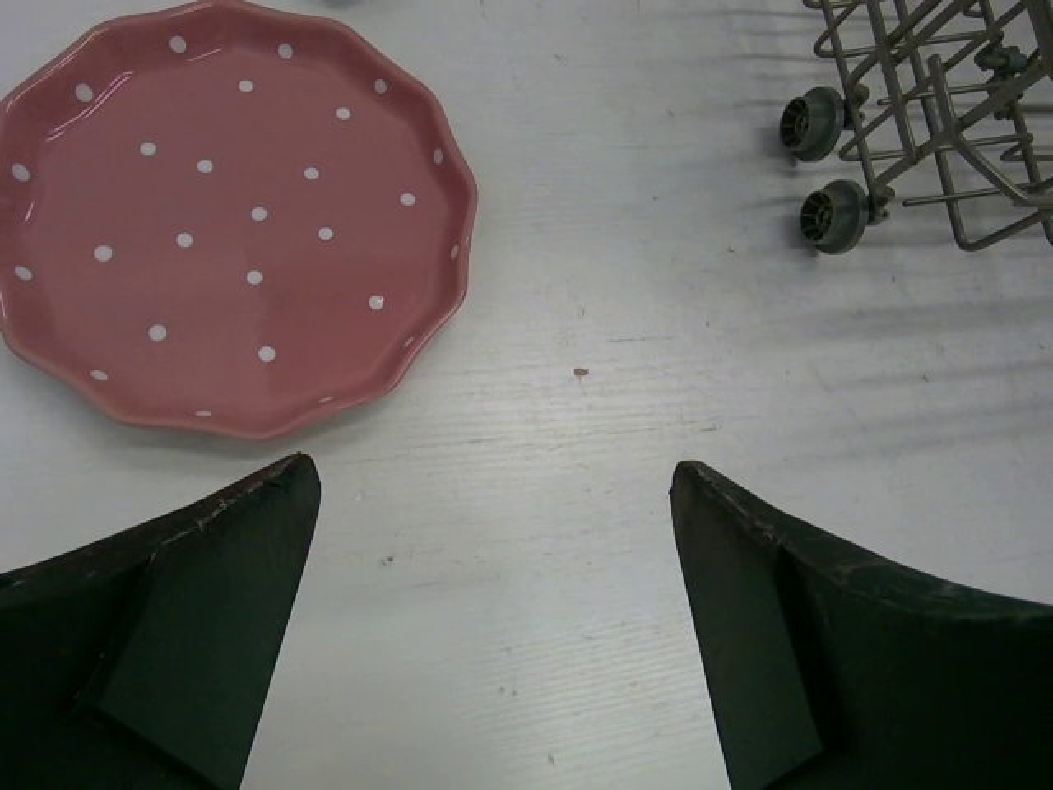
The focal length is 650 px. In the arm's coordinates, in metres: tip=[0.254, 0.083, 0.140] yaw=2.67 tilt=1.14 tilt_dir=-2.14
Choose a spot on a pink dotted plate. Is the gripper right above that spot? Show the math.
Pink dotted plate: at (222, 216)
Going straight down, the gripper lands at: (444, 514)
Offset right in the picture: about -0.098 m
Offset up in the picture: about 0.123 m
Picture right, in the arm's axes = (cos(yaw), sin(yaw)) = (cos(2.67), sin(2.67)) = (-0.891, 0.454)
Picture up, in the arm's axes = (-sin(yaw), cos(yaw)) = (-0.454, -0.891)
Move = offset right * picture right + offset up * picture up = -0.098 * (-0.891, 0.454) + 0.123 * (-0.454, -0.891) = (0.031, -0.154) m
Goal = tip + move = (0.254, 0.083) + (0.031, -0.154) = (0.285, -0.071) m
Length of the move = sqrt(0.031^2 + (-0.154)^2) = 0.157 m
Lined up (within 0.02 m)? 0.157 >= 0.02, so no
